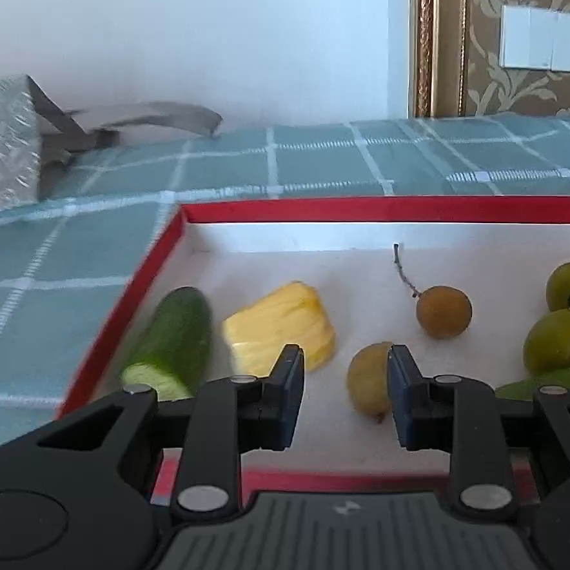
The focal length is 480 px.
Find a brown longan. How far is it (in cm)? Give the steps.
Position in the image: (444, 313)
Edges: (416, 312), (472, 312)
Size in the image = 472 − 416 = 56 px
Physical size ≈ 2.8 cm
Distance from the camera = focal length × physical size ÷ size in the image = 480 × 2.8 ÷ 56 = 24.0 cm
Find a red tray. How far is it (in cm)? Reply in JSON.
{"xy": [416, 207], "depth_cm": 30.0}
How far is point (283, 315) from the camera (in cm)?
21.0
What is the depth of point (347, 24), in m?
0.647
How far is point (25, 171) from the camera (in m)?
0.357
